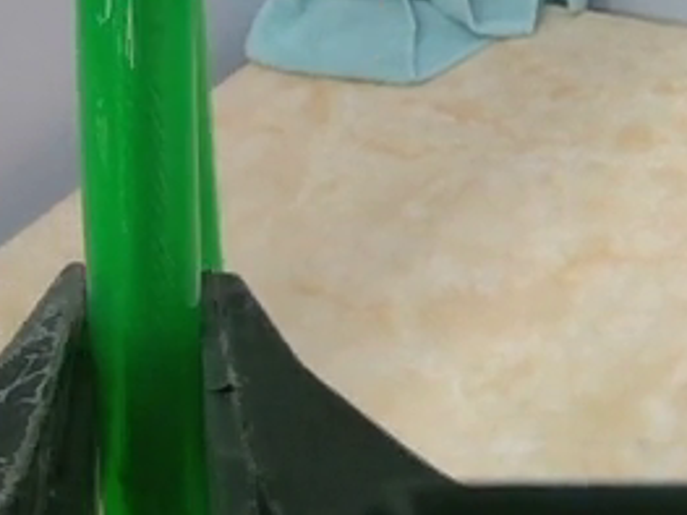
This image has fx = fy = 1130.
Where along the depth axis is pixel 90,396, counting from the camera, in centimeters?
11.7cm.
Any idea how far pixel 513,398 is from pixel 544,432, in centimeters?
2.5cm.
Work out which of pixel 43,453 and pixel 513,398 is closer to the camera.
Pixel 43,453.
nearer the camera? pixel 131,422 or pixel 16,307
Pixel 131,422.
